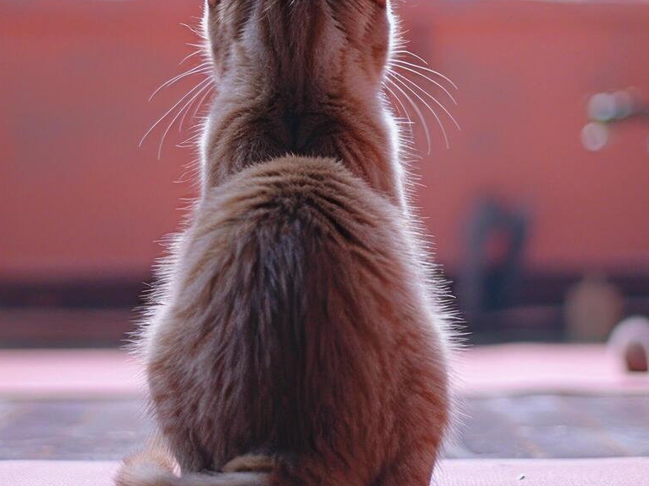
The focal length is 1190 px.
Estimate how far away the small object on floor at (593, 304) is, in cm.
294.3
